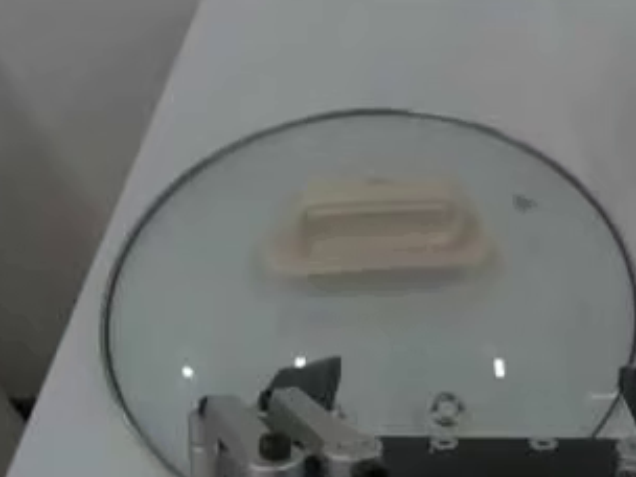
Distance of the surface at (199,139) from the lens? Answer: About 46cm.
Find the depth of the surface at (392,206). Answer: About 33cm.
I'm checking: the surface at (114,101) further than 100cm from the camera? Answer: No.
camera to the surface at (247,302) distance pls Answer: About 36cm.
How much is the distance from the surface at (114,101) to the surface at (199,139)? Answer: About 28cm.
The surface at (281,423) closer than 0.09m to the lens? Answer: No.
